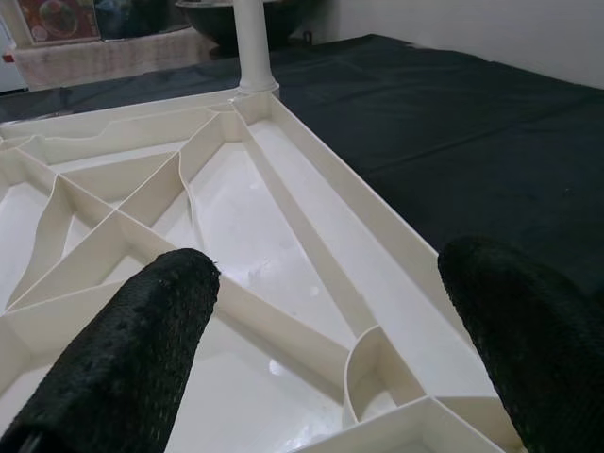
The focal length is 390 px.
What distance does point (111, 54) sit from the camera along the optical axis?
968 mm

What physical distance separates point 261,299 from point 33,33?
42.73 inches

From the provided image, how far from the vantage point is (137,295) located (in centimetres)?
7.1

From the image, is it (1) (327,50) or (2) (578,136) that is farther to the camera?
(1) (327,50)

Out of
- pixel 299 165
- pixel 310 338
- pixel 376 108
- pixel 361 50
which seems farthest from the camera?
pixel 361 50

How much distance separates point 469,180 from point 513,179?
41mm

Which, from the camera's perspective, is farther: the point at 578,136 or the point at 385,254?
the point at 578,136

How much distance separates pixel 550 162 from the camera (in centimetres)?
36.9

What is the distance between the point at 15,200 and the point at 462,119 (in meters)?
0.481

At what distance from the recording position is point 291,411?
15.9 cm

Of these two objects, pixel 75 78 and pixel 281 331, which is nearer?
pixel 281 331

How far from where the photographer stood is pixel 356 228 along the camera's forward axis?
266 mm

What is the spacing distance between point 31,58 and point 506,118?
104.7cm

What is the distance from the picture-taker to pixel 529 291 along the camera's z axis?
0.071 meters

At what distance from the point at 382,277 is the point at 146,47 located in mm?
1016

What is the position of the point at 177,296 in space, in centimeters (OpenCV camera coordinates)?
(-2.6, 1.4, 7.7)

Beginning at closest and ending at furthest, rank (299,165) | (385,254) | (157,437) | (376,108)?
(157,437), (385,254), (299,165), (376,108)

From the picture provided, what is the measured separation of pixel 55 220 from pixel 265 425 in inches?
8.72

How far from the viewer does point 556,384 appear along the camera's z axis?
6.3 centimetres

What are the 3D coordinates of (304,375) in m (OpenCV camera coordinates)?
(0.000, 0.068, 0.175)

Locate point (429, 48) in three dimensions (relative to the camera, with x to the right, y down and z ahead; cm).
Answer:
(25.0, -35.5, 76.6)

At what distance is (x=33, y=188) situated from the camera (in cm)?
33.9

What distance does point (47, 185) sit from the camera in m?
0.327
